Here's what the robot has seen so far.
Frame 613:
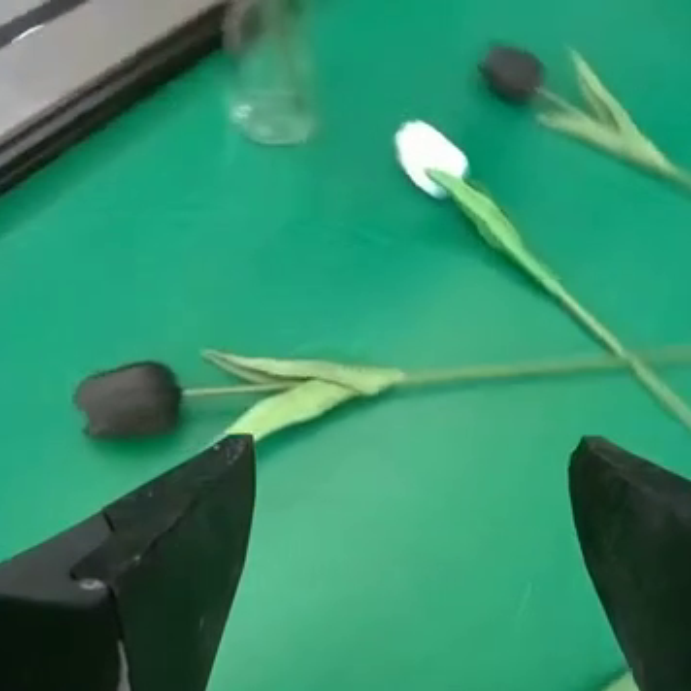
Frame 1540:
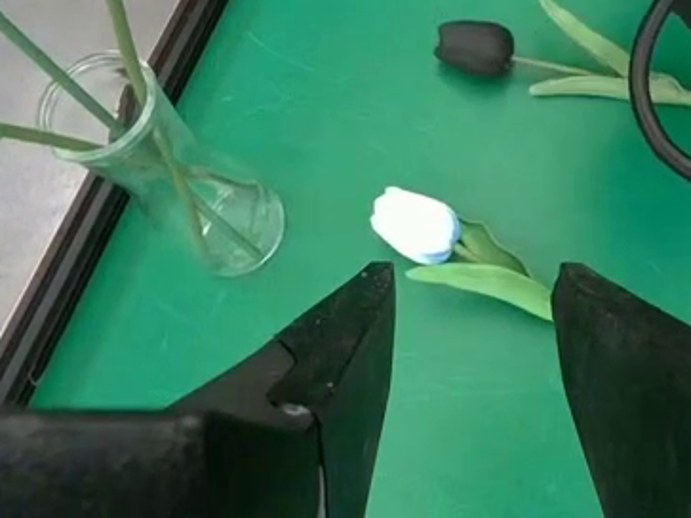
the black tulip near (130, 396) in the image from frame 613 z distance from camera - 29.3 cm
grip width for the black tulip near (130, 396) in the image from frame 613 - 4.7 cm
